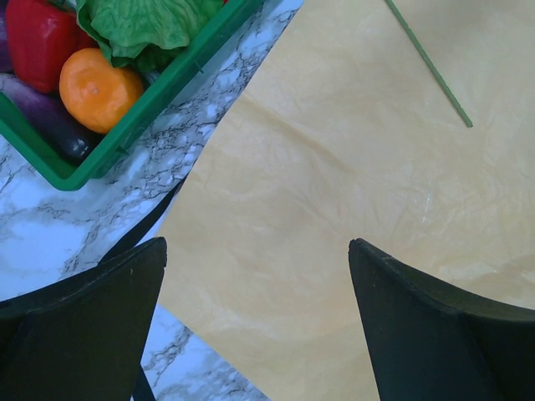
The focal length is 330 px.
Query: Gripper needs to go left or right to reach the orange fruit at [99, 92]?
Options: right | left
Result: left
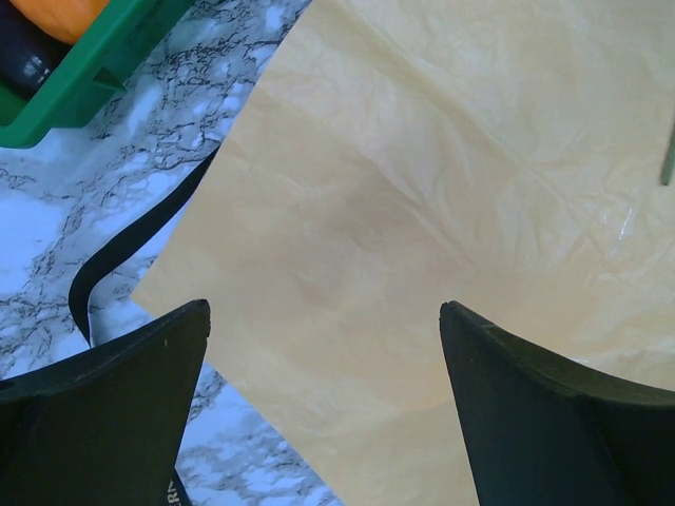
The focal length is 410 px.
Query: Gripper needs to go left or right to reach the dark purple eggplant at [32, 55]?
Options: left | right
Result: left
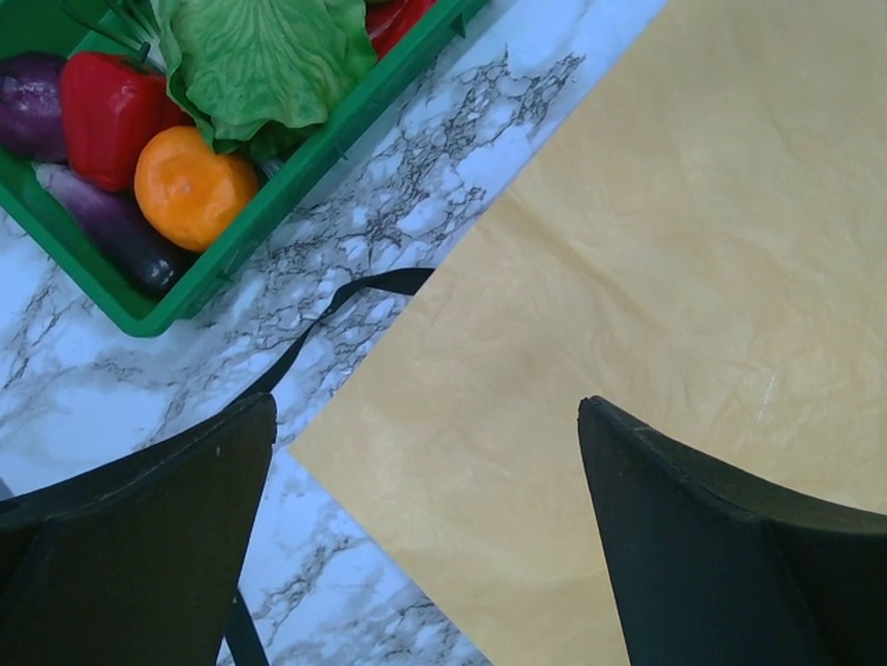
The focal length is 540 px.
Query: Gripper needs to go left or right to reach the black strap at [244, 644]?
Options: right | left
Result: left
